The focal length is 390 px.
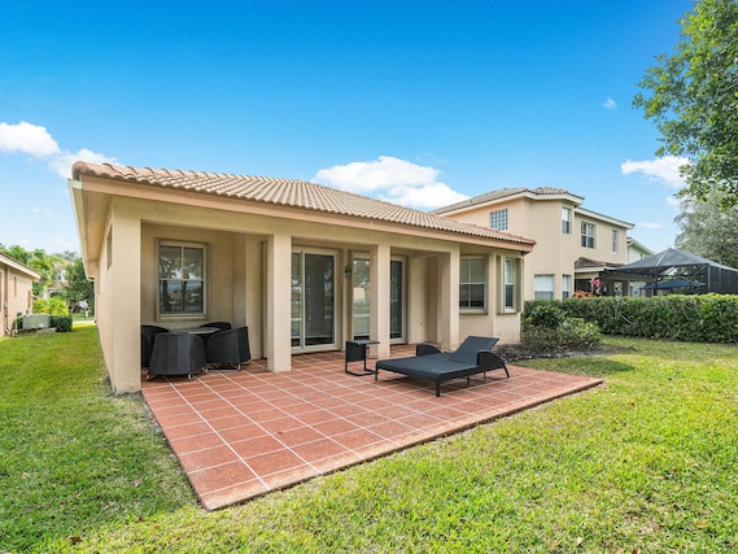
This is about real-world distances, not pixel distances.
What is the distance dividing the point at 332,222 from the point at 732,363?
9967 millimetres

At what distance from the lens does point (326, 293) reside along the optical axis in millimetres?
10713

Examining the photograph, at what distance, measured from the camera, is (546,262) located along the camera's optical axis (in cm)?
2164

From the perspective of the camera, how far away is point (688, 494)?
10.8 feet

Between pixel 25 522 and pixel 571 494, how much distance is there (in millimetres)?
4226

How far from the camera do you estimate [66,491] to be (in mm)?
3383

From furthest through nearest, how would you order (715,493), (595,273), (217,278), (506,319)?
(595,273), (506,319), (217,278), (715,493)

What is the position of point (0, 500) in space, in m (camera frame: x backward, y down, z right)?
(-3.26, 1.79, -2.96)

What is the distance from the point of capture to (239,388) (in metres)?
6.83

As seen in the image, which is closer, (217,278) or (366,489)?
(366,489)

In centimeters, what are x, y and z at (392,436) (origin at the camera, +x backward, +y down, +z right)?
(-455, 186, 28)

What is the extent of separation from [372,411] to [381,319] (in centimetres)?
417

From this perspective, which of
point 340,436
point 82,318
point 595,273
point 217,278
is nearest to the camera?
point 340,436

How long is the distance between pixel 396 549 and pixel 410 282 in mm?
9961

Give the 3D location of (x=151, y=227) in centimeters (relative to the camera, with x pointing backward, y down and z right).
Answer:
(-864, -107, -470)

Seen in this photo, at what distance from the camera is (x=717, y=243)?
29.4m

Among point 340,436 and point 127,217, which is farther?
point 127,217

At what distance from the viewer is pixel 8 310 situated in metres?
18.7

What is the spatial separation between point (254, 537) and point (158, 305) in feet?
24.0

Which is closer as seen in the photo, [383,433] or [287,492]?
[287,492]

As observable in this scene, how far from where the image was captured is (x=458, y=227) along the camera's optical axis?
11.7 metres

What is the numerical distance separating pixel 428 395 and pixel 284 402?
2.30 meters

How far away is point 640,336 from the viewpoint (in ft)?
47.9
